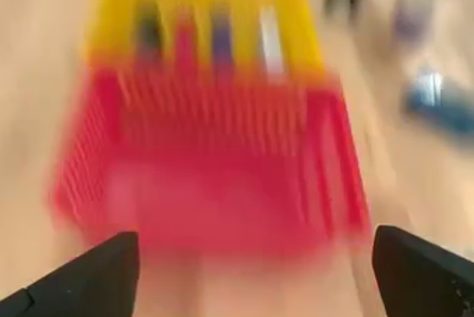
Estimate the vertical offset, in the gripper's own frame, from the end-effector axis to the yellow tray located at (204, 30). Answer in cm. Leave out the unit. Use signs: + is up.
3.4
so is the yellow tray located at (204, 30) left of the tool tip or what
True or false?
True
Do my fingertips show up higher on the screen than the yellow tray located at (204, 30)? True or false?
False
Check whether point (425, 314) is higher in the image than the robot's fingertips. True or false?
False
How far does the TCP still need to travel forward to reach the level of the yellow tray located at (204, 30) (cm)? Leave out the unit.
28.8
